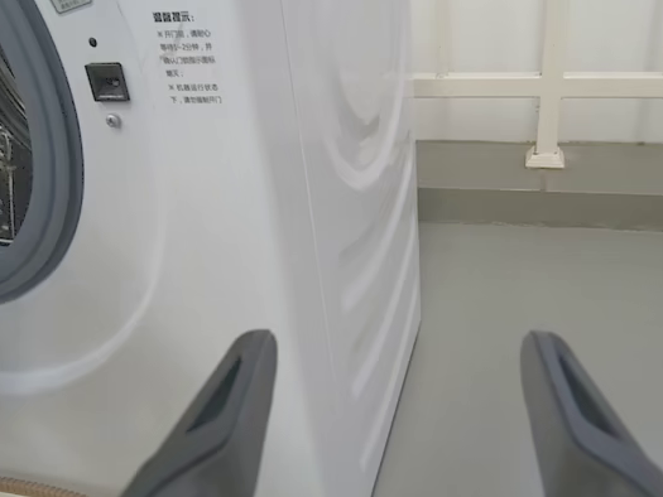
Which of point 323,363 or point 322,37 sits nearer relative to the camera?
point 322,37

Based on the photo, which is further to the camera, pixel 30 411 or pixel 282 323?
pixel 30 411

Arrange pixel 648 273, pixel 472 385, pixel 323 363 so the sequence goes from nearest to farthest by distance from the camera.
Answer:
pixel 323 363
pixel 472 385
pixel 648 273

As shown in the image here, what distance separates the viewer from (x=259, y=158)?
0.332 metres

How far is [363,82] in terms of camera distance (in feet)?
1.582

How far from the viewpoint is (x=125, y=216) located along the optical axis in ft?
1.301

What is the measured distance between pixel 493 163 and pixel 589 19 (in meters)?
0.302

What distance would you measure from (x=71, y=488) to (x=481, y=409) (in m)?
0.434

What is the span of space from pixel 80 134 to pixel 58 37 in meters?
0.056

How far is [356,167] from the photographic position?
48.6 cm

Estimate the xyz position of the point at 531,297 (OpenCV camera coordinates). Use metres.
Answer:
(0.293, 0.072, 0.913)

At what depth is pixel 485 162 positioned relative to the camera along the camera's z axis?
1.204 metres

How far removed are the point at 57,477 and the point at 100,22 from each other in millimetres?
391

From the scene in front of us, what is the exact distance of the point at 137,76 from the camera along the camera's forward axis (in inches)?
13.49

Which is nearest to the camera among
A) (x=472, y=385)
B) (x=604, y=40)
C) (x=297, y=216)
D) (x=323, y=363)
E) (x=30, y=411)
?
(x=297, y=216)

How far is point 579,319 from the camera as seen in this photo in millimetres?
848

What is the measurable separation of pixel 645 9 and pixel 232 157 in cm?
96.5

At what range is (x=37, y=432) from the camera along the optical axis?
0.516 meters

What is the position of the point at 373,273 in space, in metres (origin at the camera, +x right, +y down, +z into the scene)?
(0.036, 0.022, 0.559)

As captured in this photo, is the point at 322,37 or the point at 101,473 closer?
the point at 322,37

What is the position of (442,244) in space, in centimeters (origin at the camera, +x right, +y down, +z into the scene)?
(19.2, -0.8, 108.7)

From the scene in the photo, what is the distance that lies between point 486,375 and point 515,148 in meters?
0.609

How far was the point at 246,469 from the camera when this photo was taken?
8.5 cm
